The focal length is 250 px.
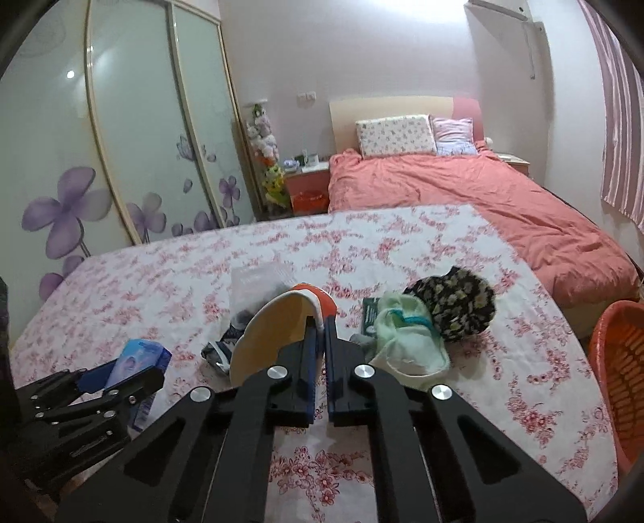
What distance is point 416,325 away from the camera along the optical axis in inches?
6.99

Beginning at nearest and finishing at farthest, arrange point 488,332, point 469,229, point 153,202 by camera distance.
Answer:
point 488,332
point 469,229
point 153,202

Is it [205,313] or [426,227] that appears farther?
[426,227]

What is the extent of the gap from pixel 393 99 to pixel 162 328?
232.0cm

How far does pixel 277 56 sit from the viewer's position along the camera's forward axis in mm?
1682

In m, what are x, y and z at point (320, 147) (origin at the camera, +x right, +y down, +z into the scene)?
(-0.015, -1.075, 2.172)

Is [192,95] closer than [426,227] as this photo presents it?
No

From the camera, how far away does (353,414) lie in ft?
0.22

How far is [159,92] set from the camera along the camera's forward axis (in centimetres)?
99.1

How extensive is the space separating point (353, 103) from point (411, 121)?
1.755 ft

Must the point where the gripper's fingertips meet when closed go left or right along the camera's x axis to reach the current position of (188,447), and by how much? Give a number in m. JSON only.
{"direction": "left", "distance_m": 0.036}

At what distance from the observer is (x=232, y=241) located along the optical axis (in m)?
0.44

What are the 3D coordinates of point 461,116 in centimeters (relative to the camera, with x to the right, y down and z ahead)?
(129.3, -135.4, 176.1)

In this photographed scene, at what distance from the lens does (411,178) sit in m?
1.41

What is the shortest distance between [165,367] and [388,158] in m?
2.01

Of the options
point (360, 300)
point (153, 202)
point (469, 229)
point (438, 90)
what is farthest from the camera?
point (438, 90)

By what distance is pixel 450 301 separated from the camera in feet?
0.57

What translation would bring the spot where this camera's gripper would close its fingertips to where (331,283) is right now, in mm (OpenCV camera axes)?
(10, -11, 165)

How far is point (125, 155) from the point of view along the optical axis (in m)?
0.84

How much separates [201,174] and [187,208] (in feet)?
1.04

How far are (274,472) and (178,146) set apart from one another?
1688 millimetres

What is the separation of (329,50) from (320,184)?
131.4 cm

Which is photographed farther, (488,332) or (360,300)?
(360,300)

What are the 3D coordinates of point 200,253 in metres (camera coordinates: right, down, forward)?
(-0.224, -0.015, 0.422)

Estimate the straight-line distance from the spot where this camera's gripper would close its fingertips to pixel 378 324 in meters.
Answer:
0.05

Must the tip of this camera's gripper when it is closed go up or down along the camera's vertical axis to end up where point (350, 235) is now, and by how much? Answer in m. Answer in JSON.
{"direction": "up", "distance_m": 0.077}

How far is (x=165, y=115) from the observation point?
1.10 m
